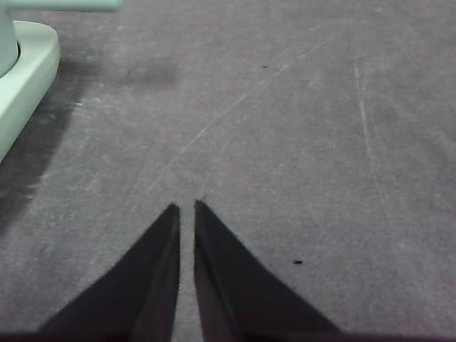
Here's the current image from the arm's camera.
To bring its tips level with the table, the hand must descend 11.7 centimetres.
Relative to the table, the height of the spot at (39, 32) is 5.7 centimetres.
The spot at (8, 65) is 5.9 centimetres above the table.
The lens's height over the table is 21.0 centimetres.
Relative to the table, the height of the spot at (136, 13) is 0.0 centimetres.
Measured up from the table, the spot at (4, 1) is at 10.6 centimetres.
